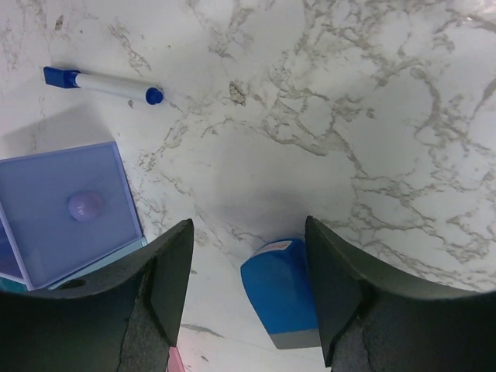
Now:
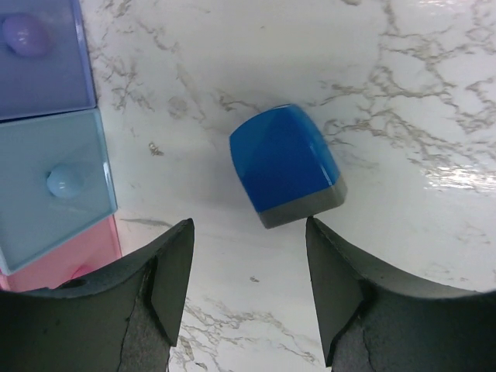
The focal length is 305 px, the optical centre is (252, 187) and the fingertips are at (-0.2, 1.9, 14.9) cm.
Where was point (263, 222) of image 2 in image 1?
[274, 342]
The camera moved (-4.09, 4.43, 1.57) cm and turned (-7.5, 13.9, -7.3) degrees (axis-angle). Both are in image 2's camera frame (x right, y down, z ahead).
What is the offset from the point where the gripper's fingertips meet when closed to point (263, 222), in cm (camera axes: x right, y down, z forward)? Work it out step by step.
In image 1: (274, 342)
Lens distortion: small
Without the rotation = (274, 342) rotated by (7.5, -13.9, 7.3) degrees = (184, 294)
Shift in x = 184 - 263 = -79 px
Pixels from centre = 184 - 252 = -68 px
Depth = (focal length · move right - pixels from centre · move ahead) / shift = (305 · (-4.09) - (-68) · 1.57) / (-79) = (-1247.45 - (-106.76)) / (-79) = -1140.69 / (-79) = 14.4 cm
Right of the camera = (x - centre x) · depth / focal length = (263 - 252) · 14.4 / 305 = 0.5 cm
Down from the camera = (y - centre y) · depth / focal length = (222 - 187) · 14.4 / 305 = 1.7 cm
Offset = (right, down, depth) - fingertips = (0.5, 1.7, 14.4) - (-0.2, 1.9, 14.9) = (0.7, -0.2, -0.5) cm
Between the fingers? yes
